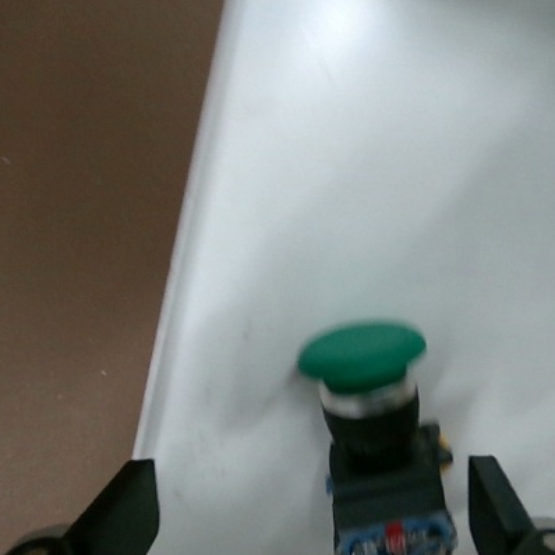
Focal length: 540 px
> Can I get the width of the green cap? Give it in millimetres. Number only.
52
